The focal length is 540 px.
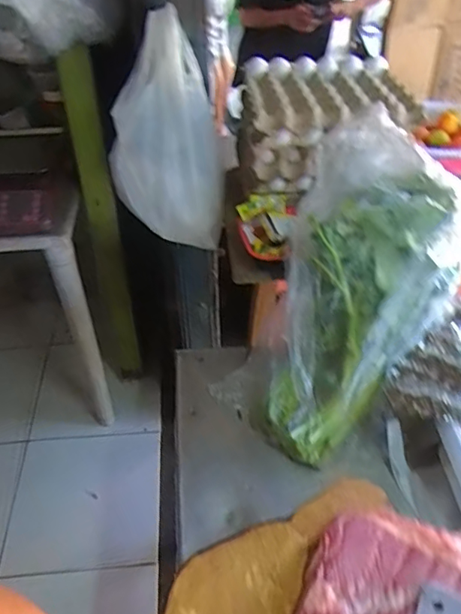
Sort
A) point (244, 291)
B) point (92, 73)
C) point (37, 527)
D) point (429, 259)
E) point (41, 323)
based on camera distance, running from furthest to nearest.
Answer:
1. point (41, 323)
2. point (37, 527)
3. point (244, 291)
4. point (92, 73)
5. point (429, 259)

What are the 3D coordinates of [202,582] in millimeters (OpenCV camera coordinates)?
(-31, 305, 609)

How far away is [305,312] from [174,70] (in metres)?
0.483

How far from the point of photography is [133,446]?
1.606 metres

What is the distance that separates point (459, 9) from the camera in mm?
1152

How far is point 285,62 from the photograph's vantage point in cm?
105.4

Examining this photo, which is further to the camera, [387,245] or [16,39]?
[16,39]

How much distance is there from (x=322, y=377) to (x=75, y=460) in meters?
1.029

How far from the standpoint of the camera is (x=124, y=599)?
1.295 m

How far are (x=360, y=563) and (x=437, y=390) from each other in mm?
271

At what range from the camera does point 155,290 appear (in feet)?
4.924

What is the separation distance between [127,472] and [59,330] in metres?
0.550

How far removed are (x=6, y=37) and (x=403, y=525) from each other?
3.411 ft

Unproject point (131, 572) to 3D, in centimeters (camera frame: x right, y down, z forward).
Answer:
(-23.7, 63.7, 131.8)

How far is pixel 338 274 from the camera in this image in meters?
0.817

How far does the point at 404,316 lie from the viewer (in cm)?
78.1

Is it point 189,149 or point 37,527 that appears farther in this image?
point 37,527

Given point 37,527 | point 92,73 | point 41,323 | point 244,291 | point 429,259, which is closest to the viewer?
point 429,259

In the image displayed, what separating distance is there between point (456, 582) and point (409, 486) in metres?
0.209

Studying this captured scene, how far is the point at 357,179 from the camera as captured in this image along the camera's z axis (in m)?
0.866

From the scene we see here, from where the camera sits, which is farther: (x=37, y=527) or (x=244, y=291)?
(x=37, y=527)

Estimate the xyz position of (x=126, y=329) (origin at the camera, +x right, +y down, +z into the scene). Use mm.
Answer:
(-315, 67, 1653)

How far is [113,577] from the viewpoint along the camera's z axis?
131.7 cm
